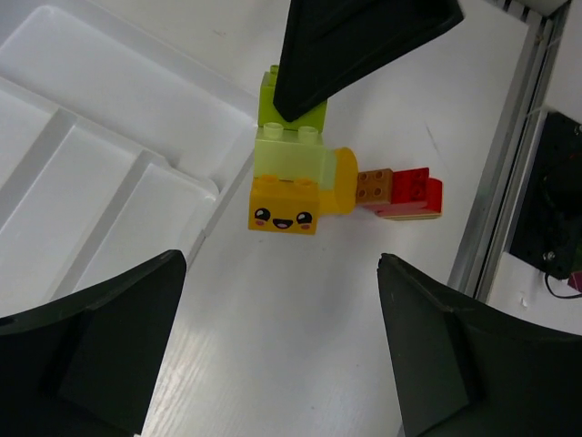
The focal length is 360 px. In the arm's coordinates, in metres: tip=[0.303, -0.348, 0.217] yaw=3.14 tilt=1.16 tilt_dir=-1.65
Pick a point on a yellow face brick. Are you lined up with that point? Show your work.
Yellow face brick: at (284, 207)
Going straight down, the gripper lands at: (250, 294)
Offset right in the picture ≈ 0.003 m
Offset up in the picture ≈ 0.023 m
Picture right, in the arm's axes = (cos(yaw), sin(yaw)) = (cos(3.14), sin(3.14)) = (-1.000, 0.002)
Picture up, in the arm's axes = (-sin(yaw), cos(yaw)) = (-0.002, -1.000)
Move = offset right · picture right + offset up · picture up = 0.003 · (-1.000, 0.002) + 0.023 · (-0.002, -1.000) = (-0.003, -0.023) m
New position = tip + move = (0.303, -0.348) + (-0.003, -0.023) = (0.300, -0.371) m
Length of the move = √((-0.003)² + (-0.023)²) = 0.023 m
Lined up (within 0.02 m)? 0.023 ≥ 0.02, so no
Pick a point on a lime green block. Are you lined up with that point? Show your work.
Lime green block: at (289, 155)
Going straight down, the gripper lands at: (250, 294)
Offset right in the picture ≈ 0.004 m
Offset up in the picture ≈ 0.046 m
Picture right, in the arm's axes = (cos(yaw), sin(yaw)) = (cos(3.14), sin(3.14)) = (-1.000, 0.002)
Picture up, in the arm's axes = (-sin(yaw), cos(yaw)) = (-0.002, -1.000)
Move = offset right · picture right + offset up · picture up = 0.004 · (-1.000, 0.002) + 0.046 · (-0.002, -1.000) = (-0.004, -0.046) m
New position = tip + move = (0.303, -0.348) + (-0.004, -0.046) = (0.299, -0.394) m
Length of the move = √((-0.004)² + (-0.046)²) = 0.046 m
Lined up (within 0.02 m)? 0.046 ≥ 0.02, so no
